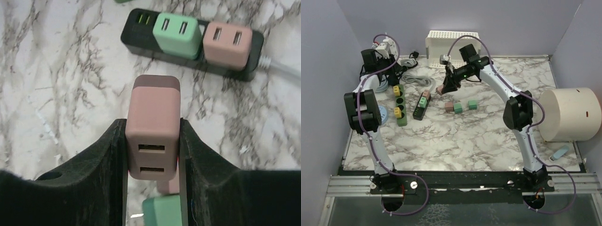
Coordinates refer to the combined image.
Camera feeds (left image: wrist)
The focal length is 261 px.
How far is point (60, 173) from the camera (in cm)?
7.4
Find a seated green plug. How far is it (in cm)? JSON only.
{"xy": [177, 34], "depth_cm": 24.1}
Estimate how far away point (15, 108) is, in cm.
35.8
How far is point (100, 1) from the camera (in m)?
0.37
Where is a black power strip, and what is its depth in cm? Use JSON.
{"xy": [135, 40], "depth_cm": 30.2}
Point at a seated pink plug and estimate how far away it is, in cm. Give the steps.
Pixel: (227, 45)
Endpoints: (203, 40), (249, 50)
Span in pixels = √((249 - 203)² + (50 - 40)²) = 47 px
Actual span ≈ 4.1 cm
Distance = focal length × actual span / span in pixels = 261 × 4.1 / 47 = 22.8 cm
